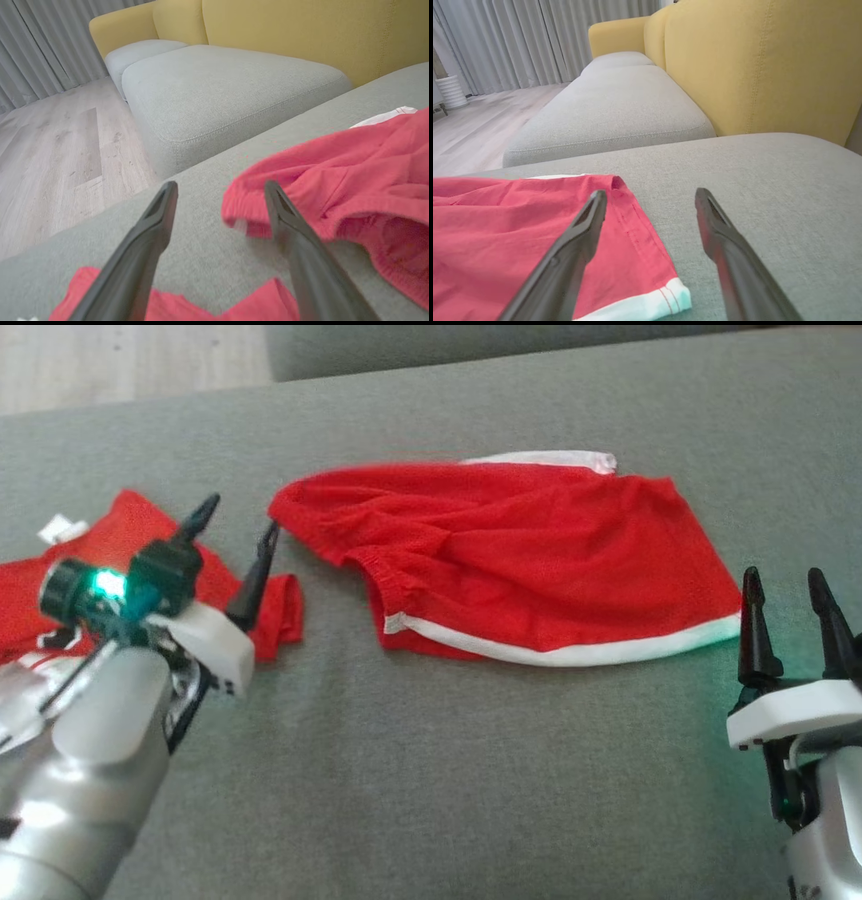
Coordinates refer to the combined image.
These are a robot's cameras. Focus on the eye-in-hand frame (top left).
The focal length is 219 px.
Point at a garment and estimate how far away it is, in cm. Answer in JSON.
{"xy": [380, 187], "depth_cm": 15.2}
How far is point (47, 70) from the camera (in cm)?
264.3
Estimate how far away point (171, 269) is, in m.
0.190
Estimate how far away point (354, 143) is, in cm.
20.7
